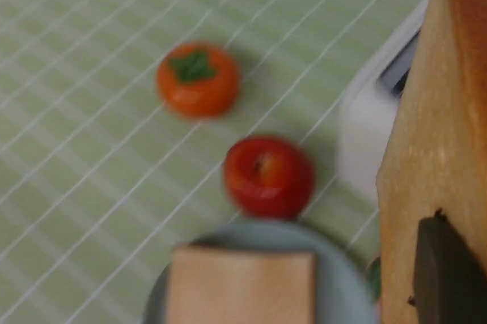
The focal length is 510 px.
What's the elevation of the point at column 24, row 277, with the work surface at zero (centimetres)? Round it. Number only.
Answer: 0
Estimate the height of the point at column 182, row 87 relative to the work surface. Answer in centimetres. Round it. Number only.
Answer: 6
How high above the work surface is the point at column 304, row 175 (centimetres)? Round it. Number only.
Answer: 7
